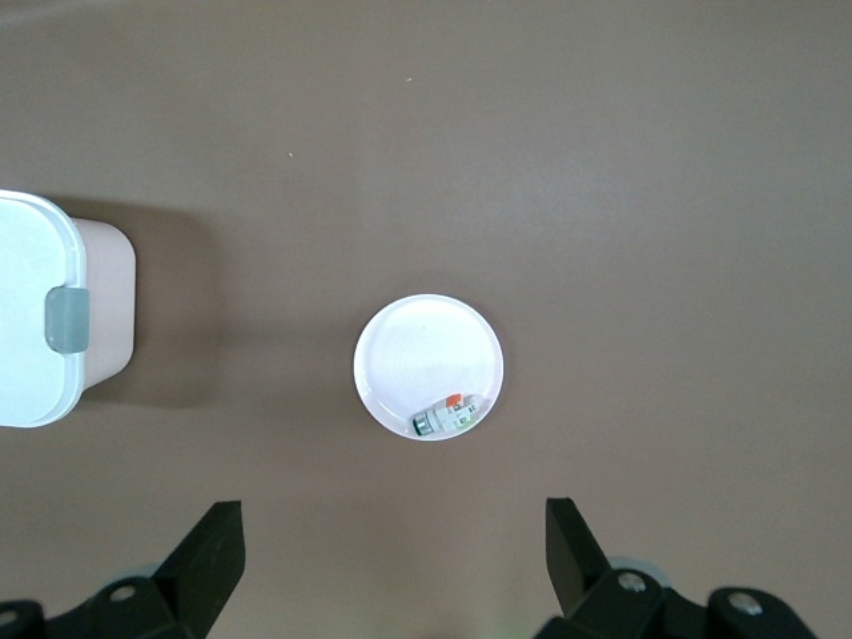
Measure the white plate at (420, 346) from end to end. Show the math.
Real size ≈ 18.6 cm
Opposite edges: (353, 368), (503, 368)
Size in the image = 503 - 353 = 150 px
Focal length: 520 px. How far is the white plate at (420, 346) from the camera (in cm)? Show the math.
Distance from the camera = focal length · real size / size in the image = 520 · 18.6 / 150 = 64.5 cm
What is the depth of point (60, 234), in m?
0.49
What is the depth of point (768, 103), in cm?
59.2
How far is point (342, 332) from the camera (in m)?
0.65
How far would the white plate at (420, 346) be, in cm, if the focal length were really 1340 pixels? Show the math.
Distance from the camera = focal length · real size / size in the image = 1340 · 18.6 / 150 = 166.2 cm
